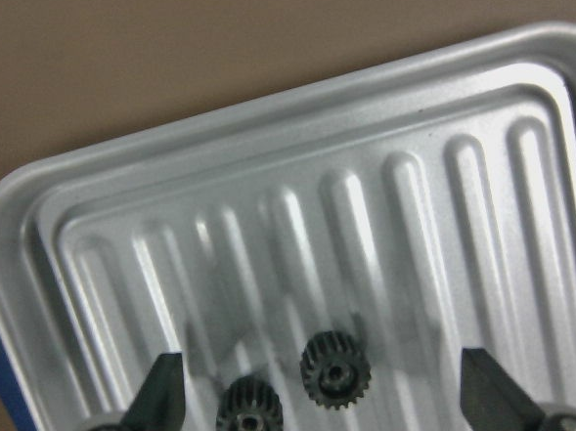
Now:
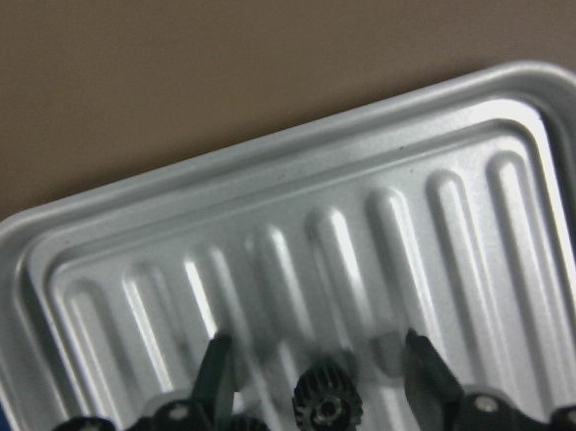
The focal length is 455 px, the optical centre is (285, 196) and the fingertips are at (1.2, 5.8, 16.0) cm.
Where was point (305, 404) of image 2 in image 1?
[313, 367]
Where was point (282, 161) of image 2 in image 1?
[298, 120]
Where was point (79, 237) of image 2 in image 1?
[89, 193]
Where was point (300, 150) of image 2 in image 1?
[317, 110]
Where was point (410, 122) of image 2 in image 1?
[430, 84]
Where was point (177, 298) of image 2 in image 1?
[187, 258]
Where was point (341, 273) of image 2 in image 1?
[354, 237]
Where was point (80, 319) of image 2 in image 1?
[89, 276]
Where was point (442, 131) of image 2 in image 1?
[463, 94]
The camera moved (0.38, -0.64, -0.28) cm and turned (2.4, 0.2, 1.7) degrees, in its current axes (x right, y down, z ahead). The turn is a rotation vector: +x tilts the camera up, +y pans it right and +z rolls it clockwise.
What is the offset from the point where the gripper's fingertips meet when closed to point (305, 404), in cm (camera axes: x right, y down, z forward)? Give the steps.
Match in image 1: (313, 367)
Lens distortion: small
Without the rotation = (313, 367) rotated by (-2.4, -0.2, -1.7) degrees = (317, 388)
Shift in y = 388 - 404 = -16 px
Pixels from centre = 388 - 196 = 192 px
Depth = (focal length * move down - pixels from centre * move ahead) / shift = (455 * (-0.64) - 192 * (-0.28)) / (-16) = (-291.2 - (-53.76)) / (-16) = -237.44 / (-16) = 14.8 cm
Right of the camera = (x - centre x) * depth / focal length = (305 - 285) * 14.8 / 455 = 0.7 cm
Down from the camera = (y - centre y) * depth / focal length = (404 - 196) * 14.8 / 455 = 6.8 cm
Offset = (right, down, depth) - fingertips = (0.7, 6.8, 14.8) - (1.2, 5.8, 16.0) = (-0.5, 1.0, -1.2) cm
Would the fingertips close on that exact spot? yes
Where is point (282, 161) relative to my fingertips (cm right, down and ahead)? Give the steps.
Match in image 1: (298, 120)
Lens distortion: small
Without the rotation = (298, 120) rotated by (-2.4, -0.2, -1.7) degrees = (294, 139)
Shift in y = 139 - 161 = -22 px
Pixels from centre = 139 - 196 = -57 px
Depth = (focal length * move down - pixels from centre * move ahead) / shift = (455 * (-0.64) - (-57) * (-0.28)) / (-22) = (-291.2 - 15.96) / (-22) = -307.16 / (-22) = 14.0 cm
Right of the camera = (x - centre x) * depth / focal length = (282 - 285) * 14.0 / 455 = -0.1 cm
Down from the camera = (y - centre y) * depth / focal length = (161 - 196) * 14.0 / 455 = -1.1 cm
Offset = (right, down, depth) - fingertips = (-0.1, -1.1, 14.0) - (1.2, 5.8, 16.0) = (-1.3, -6.9, -2.0) cm
Would the fingertips close on that exact spot? no
